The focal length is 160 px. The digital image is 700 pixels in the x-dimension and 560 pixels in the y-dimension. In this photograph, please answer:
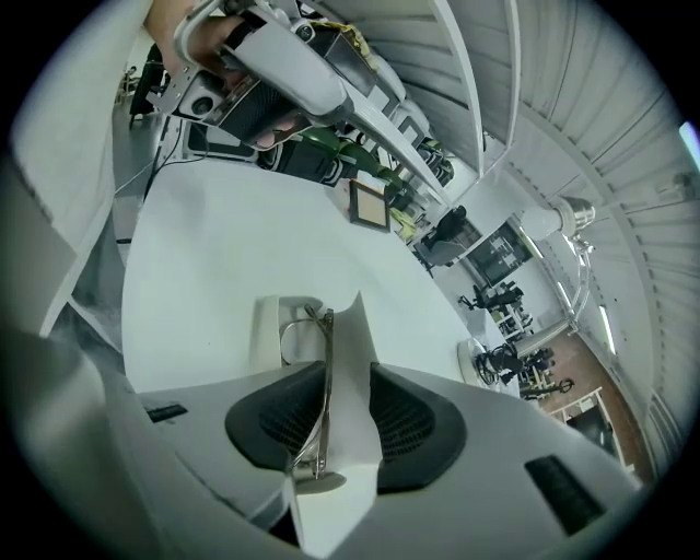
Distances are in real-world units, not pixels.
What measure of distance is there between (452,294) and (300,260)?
3.615 metres

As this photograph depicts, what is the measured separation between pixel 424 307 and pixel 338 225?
0.856 feet

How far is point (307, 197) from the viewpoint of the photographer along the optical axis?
1.150 ft

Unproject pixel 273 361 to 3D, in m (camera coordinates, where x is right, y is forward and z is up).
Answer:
(-0.060, 0.114, -0.064)

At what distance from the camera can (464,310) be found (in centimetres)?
294.6

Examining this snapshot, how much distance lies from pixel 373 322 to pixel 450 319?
0.274m

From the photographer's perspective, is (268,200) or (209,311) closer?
(209,311)

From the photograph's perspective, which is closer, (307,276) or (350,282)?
(307,276)

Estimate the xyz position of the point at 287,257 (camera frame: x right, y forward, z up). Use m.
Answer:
(-0.086, 0.214, 0.029)

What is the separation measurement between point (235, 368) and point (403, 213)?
1.457 m

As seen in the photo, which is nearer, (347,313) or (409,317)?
(347,313)

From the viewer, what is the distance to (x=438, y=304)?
393 mm

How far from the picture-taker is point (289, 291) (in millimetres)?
185

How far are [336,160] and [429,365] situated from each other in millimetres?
827

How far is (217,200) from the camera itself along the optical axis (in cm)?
19.8

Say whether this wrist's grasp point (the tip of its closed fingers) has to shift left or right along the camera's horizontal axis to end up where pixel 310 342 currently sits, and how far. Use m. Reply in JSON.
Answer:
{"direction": "left", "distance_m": 0.034}

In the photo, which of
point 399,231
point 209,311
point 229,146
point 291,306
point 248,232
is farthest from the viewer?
point 399,231

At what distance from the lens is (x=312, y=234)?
0.908 feet

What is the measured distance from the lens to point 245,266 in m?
0.170

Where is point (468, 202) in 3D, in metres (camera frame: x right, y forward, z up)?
(3.199, 3.696, 2.068)

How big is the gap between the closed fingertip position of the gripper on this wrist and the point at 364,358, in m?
0.038

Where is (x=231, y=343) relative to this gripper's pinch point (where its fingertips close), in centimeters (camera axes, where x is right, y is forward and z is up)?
(-9.4, 1.0, -0.2)

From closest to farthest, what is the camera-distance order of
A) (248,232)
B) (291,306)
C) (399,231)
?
(291,306), (248,232), (399,231)

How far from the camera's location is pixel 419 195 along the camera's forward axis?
129.8cm

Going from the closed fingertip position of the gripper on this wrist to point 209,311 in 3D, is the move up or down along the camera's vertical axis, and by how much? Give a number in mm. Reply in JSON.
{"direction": "up", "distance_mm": 24}

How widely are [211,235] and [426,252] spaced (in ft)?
7.245

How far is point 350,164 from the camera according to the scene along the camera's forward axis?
2.196ft
